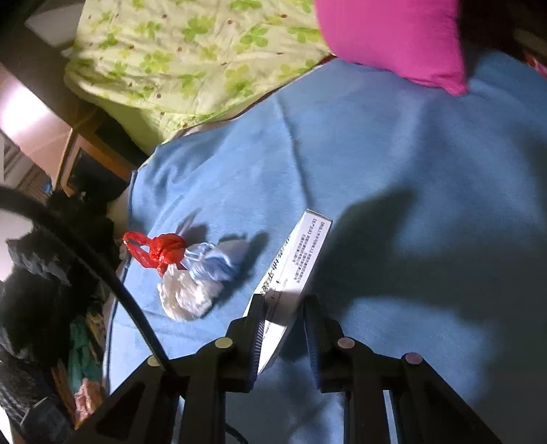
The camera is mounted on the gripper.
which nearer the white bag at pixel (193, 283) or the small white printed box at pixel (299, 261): small white printed box
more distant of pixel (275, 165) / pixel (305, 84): pixel (305, 84)
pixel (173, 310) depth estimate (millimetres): 200
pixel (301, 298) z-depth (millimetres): 114
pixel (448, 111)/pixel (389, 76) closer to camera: pixel (448, 111)
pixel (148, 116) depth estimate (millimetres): 774
